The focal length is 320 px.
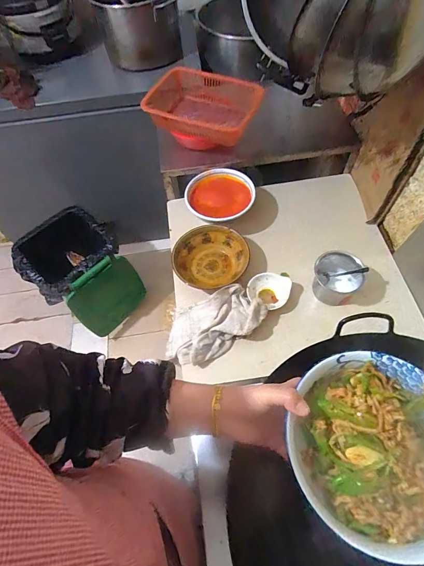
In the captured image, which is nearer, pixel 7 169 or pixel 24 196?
pixel 7 169

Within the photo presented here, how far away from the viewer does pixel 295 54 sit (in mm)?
591

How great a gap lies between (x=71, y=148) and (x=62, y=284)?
50.3 cm

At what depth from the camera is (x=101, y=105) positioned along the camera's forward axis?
1.112 meters

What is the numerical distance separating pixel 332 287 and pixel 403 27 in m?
0.521

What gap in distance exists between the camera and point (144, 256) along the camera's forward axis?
64.86 inches

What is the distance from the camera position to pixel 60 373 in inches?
14.00

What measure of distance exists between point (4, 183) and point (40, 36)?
24.06 inches

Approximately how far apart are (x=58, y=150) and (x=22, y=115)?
0.178 metres

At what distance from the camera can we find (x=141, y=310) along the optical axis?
5.141 feet

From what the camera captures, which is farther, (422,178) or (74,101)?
(74,101)

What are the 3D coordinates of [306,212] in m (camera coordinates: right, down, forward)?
(0.276, -0.206, 0.952)

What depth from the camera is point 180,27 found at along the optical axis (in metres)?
1.292

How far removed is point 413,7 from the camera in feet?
1.452

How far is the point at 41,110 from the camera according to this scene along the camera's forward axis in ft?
3.464

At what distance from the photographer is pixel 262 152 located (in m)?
1.518

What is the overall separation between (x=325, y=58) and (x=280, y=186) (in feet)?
1.479

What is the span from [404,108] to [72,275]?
1109 millimetres

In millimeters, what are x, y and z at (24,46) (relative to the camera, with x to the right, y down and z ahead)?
(-585, -733, 1011)

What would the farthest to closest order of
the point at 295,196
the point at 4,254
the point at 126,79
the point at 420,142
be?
the point at 4,254, the point at 126,79, the point at 295,196, the point at 420,142

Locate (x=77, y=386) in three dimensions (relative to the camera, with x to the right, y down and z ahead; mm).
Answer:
(-150, 116, 363)

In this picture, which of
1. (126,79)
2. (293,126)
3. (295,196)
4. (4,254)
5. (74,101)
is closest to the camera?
(295,196)
